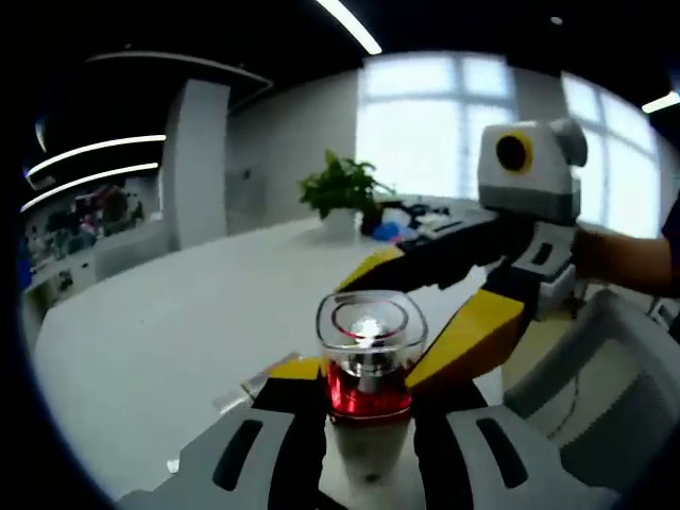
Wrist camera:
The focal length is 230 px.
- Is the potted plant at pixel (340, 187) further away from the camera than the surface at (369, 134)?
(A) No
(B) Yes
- (A)
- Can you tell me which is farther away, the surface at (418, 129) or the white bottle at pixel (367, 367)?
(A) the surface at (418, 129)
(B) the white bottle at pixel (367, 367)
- (A)
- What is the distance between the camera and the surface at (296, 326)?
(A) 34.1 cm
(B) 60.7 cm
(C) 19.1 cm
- (A)
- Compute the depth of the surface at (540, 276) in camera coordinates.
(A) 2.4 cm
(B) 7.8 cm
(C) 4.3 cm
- (B)
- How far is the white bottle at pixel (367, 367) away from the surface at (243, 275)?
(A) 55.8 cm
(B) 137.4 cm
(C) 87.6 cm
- (A)
